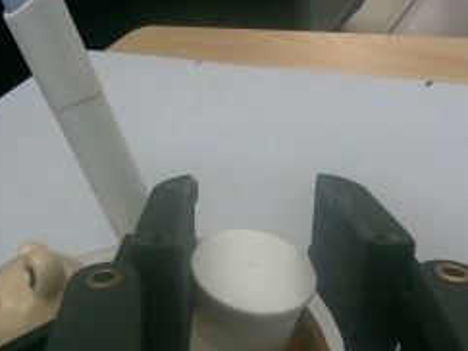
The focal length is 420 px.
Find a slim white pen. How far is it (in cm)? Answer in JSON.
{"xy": [37, 12], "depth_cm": 8.6}
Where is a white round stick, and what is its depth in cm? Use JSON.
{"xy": [251, 270], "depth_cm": 7.8}
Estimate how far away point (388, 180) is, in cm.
22.4
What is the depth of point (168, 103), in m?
0.345
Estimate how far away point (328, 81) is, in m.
0.307
